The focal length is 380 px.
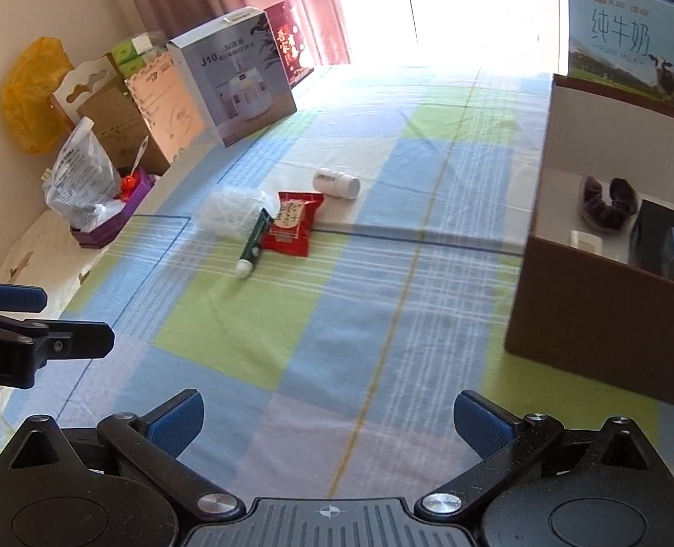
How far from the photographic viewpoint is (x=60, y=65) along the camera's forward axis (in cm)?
104.9

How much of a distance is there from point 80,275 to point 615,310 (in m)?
1.160

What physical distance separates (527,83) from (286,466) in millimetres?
623

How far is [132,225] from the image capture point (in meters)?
0.485

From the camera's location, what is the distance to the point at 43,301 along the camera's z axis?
206 mm

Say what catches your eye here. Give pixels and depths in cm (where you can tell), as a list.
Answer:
- dark scrunchie (608, 202)
- brown box (602, 326): 18.2 cm
- small white bottle (337, 184): 39.0 cm
- red snack packet (292, 224): 36.8 cm
- white appliance carton (233, 85): 49.3 cm
- milk carton box (648, 57)

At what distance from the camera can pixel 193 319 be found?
1.126 feet

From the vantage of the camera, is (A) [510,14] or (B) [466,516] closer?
(B) [466,516]

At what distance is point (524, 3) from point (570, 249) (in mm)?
1602

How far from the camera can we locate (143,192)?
1023 millimetres

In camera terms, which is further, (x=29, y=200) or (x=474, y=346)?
(x=29, y=200)

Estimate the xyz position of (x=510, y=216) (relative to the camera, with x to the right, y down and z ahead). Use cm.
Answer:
(16.6, -5.7, 34.0)

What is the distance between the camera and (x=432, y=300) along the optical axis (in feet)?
0.988

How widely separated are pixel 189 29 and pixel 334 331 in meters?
1.859

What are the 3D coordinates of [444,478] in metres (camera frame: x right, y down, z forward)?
(0.068, 0.127, 0.209)

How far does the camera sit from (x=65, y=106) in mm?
1055

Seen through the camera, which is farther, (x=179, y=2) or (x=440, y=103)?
(x=179, y=2)

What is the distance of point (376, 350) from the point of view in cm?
28.3
